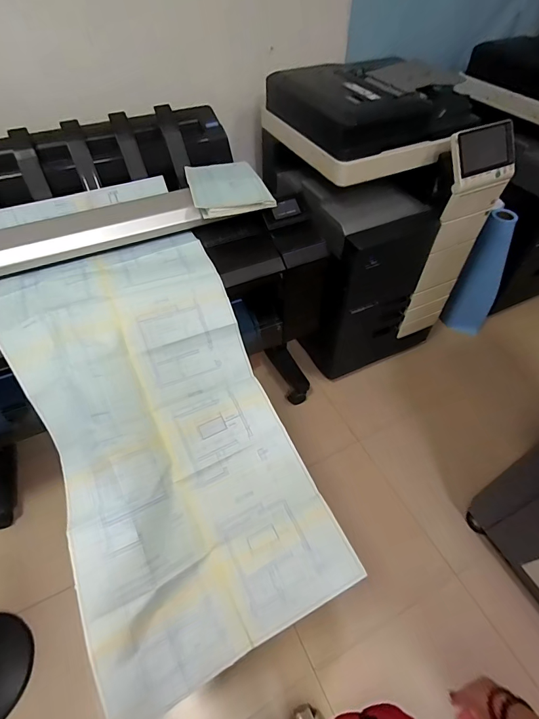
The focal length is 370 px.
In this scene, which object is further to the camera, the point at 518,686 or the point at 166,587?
the point at 518,686

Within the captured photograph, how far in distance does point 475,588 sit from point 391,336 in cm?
113.2

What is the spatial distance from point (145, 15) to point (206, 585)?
208.2cm

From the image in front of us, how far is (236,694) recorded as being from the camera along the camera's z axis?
46.43 inches

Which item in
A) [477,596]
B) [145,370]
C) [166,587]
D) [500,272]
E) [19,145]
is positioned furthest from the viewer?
[500,272]

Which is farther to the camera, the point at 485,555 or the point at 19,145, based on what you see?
the point at 485,555

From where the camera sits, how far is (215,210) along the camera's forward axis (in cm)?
114.6

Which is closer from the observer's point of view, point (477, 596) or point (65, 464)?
point (65, 464)

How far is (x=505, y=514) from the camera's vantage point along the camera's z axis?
1297 mm

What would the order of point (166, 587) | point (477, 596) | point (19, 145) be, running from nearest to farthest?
point (166, 587) < point (19, 145) < point (477, 596)

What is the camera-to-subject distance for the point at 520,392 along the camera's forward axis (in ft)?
6.14

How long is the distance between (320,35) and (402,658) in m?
2.56

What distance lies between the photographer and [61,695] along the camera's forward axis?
1.40m

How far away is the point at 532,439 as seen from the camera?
1.78 m

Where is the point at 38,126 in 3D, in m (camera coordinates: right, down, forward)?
(-0.762, -0.768, 1.231)

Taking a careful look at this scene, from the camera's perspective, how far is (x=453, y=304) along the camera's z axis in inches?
88.10

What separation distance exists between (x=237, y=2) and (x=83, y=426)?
175.0 cm

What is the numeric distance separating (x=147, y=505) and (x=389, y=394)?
1403 millimetres

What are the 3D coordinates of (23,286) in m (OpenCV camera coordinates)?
(-0.678, -0.202, 1.030)

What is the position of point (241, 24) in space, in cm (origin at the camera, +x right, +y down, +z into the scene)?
(-11.8, -141.5, 157.8)

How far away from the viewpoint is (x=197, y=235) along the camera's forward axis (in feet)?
3.92

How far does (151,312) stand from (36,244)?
492 millimetres

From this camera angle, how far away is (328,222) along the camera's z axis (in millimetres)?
1342
